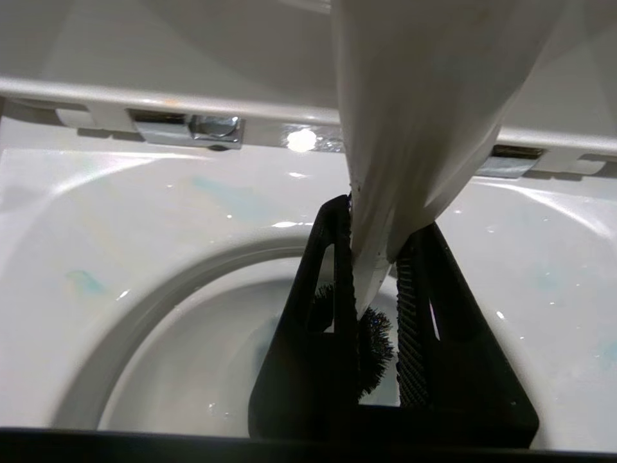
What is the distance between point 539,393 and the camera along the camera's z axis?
0.23 meters

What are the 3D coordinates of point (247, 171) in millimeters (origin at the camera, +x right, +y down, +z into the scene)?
(-36, -36, 249)

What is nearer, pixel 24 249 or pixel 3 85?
pixel 3 85

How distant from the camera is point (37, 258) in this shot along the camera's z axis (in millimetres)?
235

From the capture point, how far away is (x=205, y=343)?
32.5 cm

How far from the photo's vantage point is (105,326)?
0.23m

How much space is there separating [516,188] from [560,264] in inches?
2.07

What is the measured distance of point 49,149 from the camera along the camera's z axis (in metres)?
0.25

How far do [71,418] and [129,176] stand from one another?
0.14 metres

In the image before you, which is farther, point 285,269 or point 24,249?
point 285,269

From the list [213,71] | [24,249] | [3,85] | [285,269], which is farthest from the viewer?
[285,269]

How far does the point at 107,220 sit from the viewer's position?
0.789 feet

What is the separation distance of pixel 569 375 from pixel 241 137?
0.23m

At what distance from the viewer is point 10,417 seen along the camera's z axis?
218mm

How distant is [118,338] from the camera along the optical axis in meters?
0.25

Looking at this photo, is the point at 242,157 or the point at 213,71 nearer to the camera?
the point at 213,71

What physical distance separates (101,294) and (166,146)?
0.09 meters

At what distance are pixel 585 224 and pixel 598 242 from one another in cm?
1.3

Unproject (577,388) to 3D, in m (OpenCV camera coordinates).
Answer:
(0.152, 0.089, 0.224)

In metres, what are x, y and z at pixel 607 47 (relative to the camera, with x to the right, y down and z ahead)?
(0.122, -0.075, 0.161)

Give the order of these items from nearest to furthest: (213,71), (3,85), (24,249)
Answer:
(213,71) → (3,85) → (24,249)

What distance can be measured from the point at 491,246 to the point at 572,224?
54 mm

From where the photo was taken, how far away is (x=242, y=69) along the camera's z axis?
0.19 m
